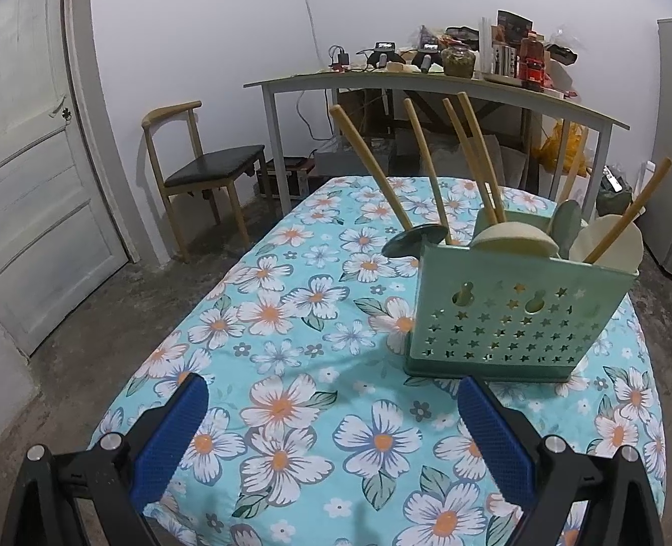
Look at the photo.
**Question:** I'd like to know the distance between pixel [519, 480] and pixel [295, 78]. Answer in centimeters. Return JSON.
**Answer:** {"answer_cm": 107.1}

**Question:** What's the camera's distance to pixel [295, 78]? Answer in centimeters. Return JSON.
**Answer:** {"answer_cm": 85.9}

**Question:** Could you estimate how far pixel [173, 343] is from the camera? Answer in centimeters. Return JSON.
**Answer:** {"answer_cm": 30.7}

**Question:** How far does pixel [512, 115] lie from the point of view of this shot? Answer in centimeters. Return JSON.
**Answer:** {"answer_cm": 135.1}

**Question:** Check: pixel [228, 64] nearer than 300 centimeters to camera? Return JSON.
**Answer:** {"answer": true}

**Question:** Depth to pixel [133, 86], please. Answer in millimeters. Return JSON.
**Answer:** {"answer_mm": 901}

